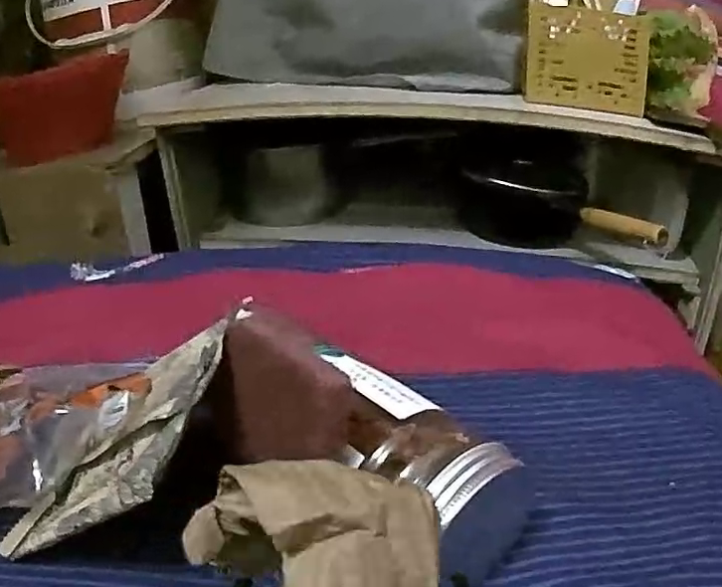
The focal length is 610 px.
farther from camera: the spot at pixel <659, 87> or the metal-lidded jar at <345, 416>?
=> The spot at pixel <659, 87>.
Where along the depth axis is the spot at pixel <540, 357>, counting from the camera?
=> 30.4 centimetres.
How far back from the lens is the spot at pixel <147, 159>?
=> 75.4 centimetres.
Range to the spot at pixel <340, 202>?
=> 92.5 centimetres.
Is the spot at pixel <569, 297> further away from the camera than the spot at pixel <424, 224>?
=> No.
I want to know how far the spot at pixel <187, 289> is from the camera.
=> 38.2 centimetres.
